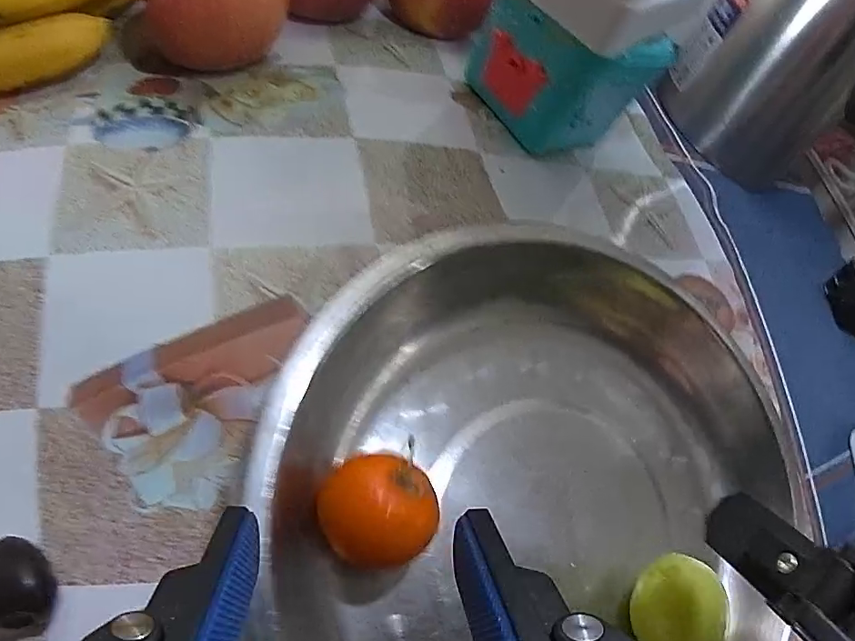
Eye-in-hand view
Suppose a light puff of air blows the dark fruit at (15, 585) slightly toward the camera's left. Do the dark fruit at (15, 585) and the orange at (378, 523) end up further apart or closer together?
further apart
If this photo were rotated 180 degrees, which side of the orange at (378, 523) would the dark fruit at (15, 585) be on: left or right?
right
